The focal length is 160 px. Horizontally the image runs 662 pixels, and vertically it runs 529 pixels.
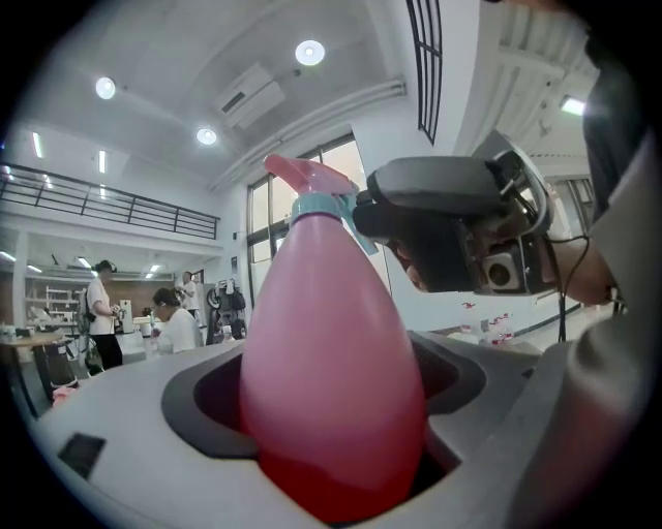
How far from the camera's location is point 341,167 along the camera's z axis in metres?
2.095

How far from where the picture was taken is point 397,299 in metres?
1.379

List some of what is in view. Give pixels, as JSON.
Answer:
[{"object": "pink spray bottle", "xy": [332, 351]}]
